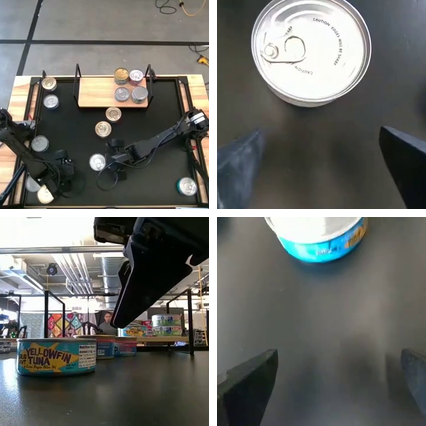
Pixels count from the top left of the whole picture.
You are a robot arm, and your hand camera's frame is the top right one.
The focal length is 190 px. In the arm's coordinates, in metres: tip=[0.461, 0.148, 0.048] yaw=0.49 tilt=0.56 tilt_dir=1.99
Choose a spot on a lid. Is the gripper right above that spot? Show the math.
Lid: at (311, 50)
Spot straight below the gripper: (318, 139)
Error right in the picture ≈ -0.008 m
Error up in the picture ≈ 0.057 m
Picture right, in the arm's axes = (cos(yaw), sin(yaw)) = (cos(0.49), sin(0.49)) = (0.882, 0.471)
Picture up, in the arm's axes = (-sin(yaw), cos(yaw)) = (-0.471, 0.882)
Move = error right × picture right + error up × picture up = -0.008 × (0.882, 0.471) + 0.057 × (-0.471, 0.882) = (-0.034, 0.047) m
Goal = tip + move = (0.461, 0.148) + (-0.034, 0.047) = (0.427, 0.195) m
Length of the move = √((-0.034)² + 0.047²) = 0.058 m
Lined up (within 0.02 m)? 0.058 ≥ 0.02, so no
